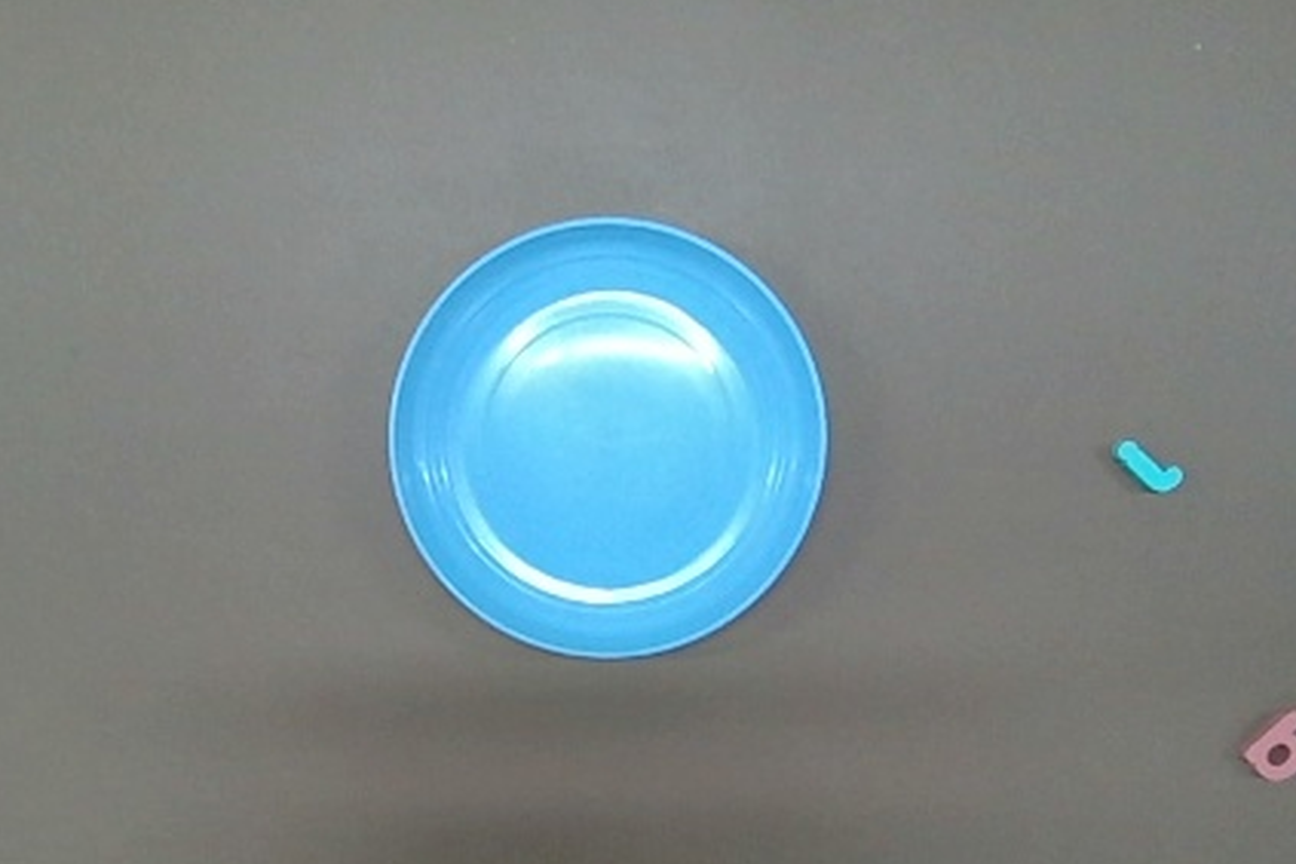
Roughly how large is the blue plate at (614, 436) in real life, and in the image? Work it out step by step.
Actual span ≈ 19.9 cm
Opposite edges: (608, 219), (608, 660)
Apparent span = 660 - 219 = 441 px
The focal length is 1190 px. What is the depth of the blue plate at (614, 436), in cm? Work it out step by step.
Distance from the camera = focal length × actual span / apparent span = 1190 × 19.9 / 441 = 53.7 cm
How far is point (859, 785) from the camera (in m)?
0.578
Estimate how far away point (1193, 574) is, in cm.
56.0
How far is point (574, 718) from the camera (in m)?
0.577
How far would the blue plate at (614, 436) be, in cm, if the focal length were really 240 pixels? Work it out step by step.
Distance from the camera = focal length × actual span / apparent span = 240 × 19.9 / 441 = 10.8 cm
